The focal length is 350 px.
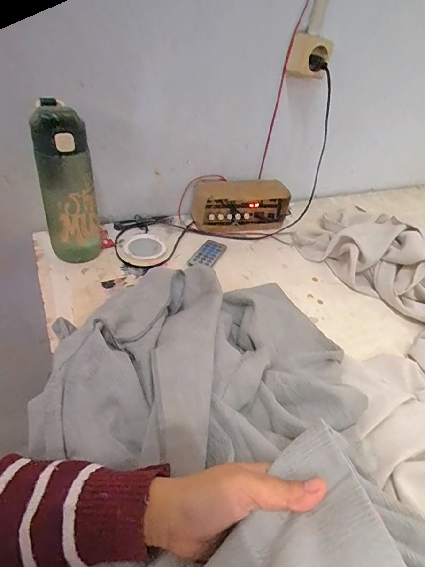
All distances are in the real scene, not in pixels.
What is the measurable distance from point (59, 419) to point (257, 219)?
1.657 feet

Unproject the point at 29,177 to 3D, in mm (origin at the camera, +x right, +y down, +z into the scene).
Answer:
(-286, -166, 540)

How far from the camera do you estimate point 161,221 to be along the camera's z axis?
671 mm

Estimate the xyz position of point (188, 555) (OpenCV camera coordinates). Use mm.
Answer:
(-16, 185, 235)

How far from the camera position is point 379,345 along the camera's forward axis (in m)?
0.495

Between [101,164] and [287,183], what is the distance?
15.68 inches

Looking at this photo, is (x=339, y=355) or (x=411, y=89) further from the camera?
(x=411, y=89)

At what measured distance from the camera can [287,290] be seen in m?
0.559

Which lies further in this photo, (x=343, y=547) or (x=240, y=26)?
(x=240, y=26)

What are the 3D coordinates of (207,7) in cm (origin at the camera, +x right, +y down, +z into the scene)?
(-0.6, -32.9, 41.3)

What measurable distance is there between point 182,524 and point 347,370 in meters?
0.264

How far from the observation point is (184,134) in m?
0.593

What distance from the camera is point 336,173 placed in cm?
82.3

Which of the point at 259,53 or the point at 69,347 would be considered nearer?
the point at 69,347

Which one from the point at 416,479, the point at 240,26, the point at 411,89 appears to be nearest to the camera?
the point at 416,479

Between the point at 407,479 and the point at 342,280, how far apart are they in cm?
34.3

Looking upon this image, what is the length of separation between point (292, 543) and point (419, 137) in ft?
3.192

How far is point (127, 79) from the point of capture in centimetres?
40.6

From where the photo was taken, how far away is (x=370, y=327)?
1.709ft

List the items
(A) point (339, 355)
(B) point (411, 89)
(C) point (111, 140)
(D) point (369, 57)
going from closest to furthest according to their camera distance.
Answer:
1. (A) point (339, 355)
2. (C) point (111, 140)
3. (D) point (369, 57)
4. (B) point (411, 89)

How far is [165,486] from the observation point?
0.801 feet

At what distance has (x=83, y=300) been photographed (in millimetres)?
490

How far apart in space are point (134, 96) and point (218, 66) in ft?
0.480
